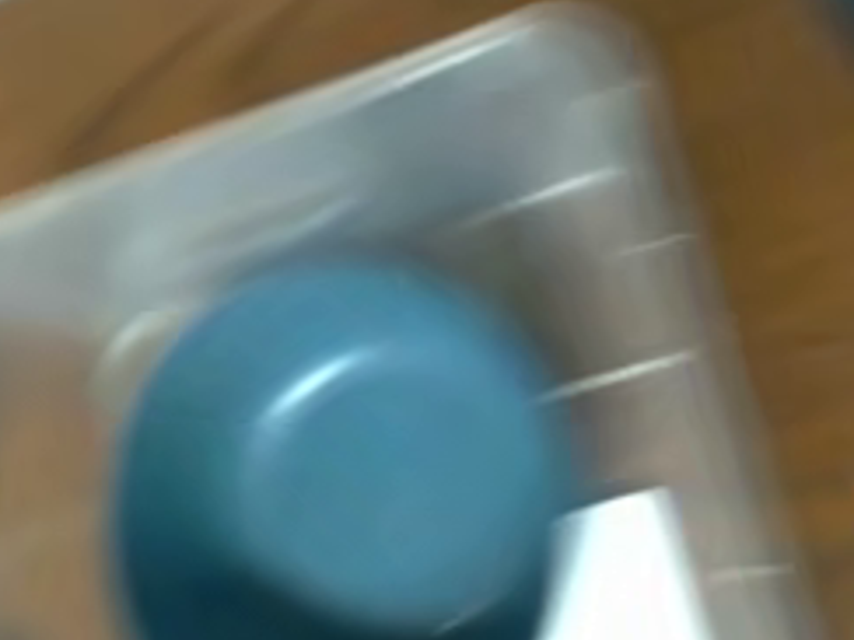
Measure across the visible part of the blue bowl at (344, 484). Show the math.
Physical size ≈ 14.6 cm
Edges: (120, 462), (551, 573)
Size in pixels = √((551 − 120)² + (573 − 462)²) = 445 px
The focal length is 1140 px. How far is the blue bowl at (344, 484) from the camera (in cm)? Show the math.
Distance = focal length × physical size ÷ size in pixels = 1140 × 14.6 ÷ 445 = 37.4 cm
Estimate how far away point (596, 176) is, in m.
0.42
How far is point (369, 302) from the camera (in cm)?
39.0
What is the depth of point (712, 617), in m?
0.37
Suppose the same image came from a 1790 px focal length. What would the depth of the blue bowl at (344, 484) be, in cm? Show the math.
Distance = focal length × physical size ÷ size in pixels = 1790 × 14.6 ÷ 445 = 58.7 cm
